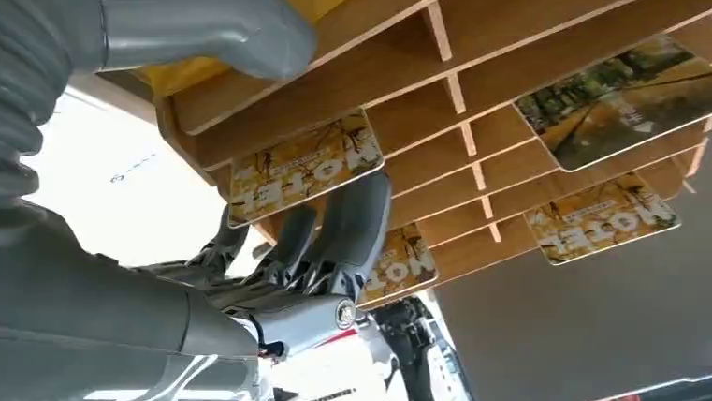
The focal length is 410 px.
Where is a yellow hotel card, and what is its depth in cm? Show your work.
Pixel: (305, 165)
Opposite edges: (227, 199), (375, 136)
Apparent size = sqrt((375 - 227)^2 + (199 - 136)^2) = 161 px
Actual size ≈ 5.7 cm
Depth = focal length * actual size / apparent size = 410 * 5.7 / 161 = 14.5 cm
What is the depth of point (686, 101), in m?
0.130
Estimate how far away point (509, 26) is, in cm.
13.9
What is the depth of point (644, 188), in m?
0.188
